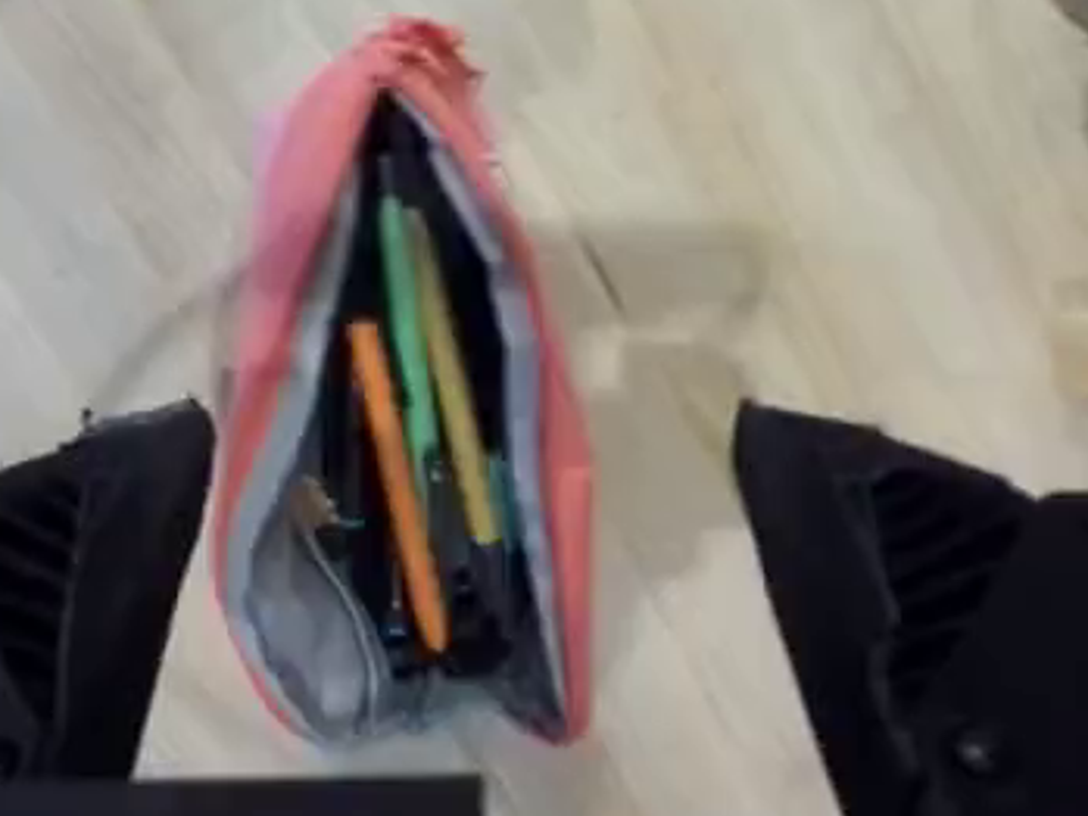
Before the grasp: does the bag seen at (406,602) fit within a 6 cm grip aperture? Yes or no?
no

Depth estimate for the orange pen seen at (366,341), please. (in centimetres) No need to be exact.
~36 cm

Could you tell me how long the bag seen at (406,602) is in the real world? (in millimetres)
~234 mm

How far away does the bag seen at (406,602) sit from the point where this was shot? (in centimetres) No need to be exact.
~39 cm

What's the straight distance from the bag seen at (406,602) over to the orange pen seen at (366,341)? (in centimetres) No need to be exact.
~9 cm

